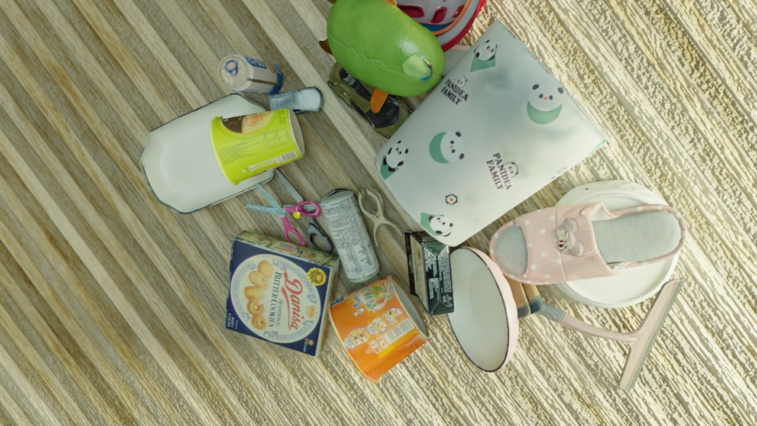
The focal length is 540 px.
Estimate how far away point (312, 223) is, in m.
0.911
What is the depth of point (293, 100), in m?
0.882
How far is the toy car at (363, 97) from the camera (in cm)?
86.9
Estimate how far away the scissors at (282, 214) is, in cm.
91.4
